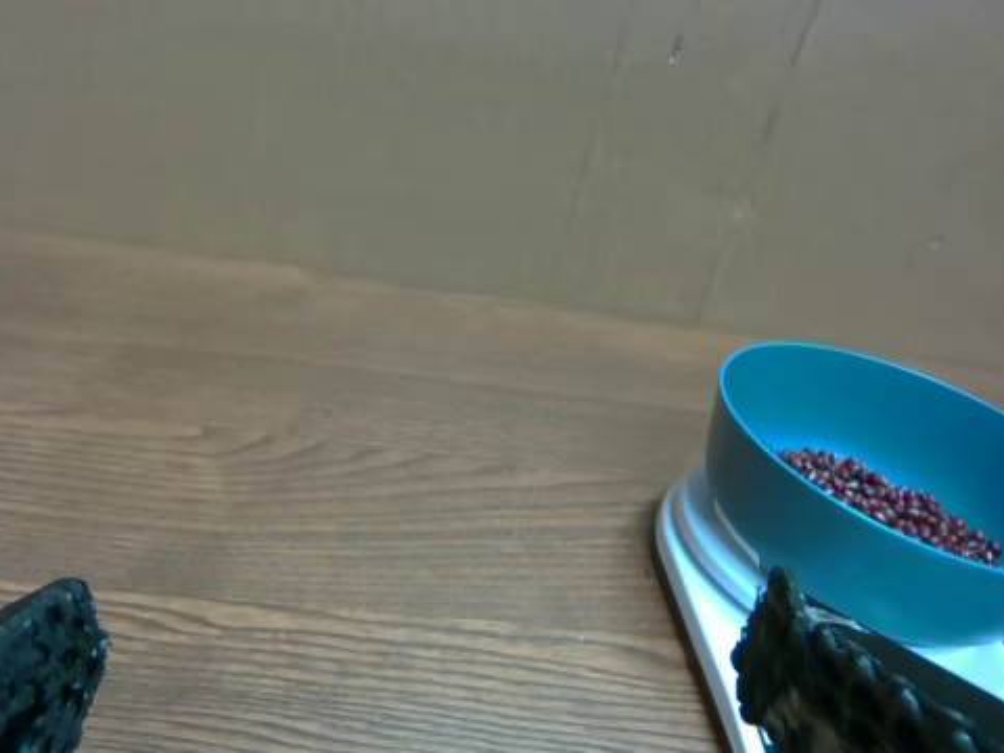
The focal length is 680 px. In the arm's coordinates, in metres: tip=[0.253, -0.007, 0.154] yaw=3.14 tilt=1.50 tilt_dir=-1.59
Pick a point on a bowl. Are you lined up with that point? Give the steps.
Bowl: at (906, 492)
Spot straight below the gripper: below the picture
Offset right in the picture ≈ 0.273 m
Offset up in the picture ≈ 0.210 m
Picture right, in the arm's axes = (cos(yaw), sin(yaw)) = (cos(3.14), sin(3.14)) = (-1.000, 0.002)
Picture up, in the arm's axes = (-sin(yaw), cos(yaw)) = (-0.002, -1.000)
Move = offset right × picture right + offset up × picture up = 0.273 × (-1.000, 0.002) + 0.210 × (-0.002, -1.000) = (-0.273, -0.209) m
New position = tip + move = (0.253, -0.007) + (-0.273, -0.209) = (-0.020, -0.216) m
Distance to move = √((-0.273)² + (-0.209)²) = 0.344 m
Lined up (within 0.02 m)? 0.344 ≥ 0.02, so no
